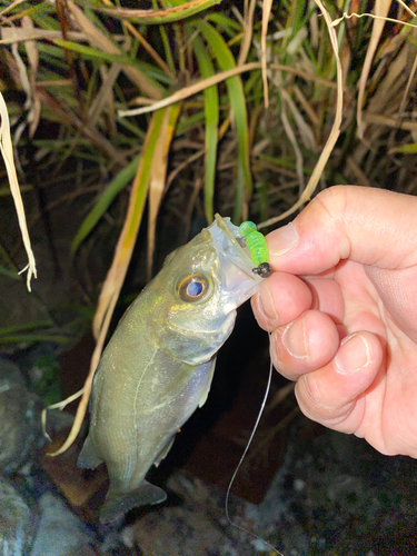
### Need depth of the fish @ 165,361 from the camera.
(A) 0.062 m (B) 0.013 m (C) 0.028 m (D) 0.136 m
(D) 0.136 m

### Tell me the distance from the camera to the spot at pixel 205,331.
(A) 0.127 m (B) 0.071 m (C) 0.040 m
(A) 0.127 m

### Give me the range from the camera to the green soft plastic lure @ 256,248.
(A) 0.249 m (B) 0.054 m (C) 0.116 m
(C) 0.116 m

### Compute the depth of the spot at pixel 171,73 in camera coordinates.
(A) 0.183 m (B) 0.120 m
(A) 0.183 m

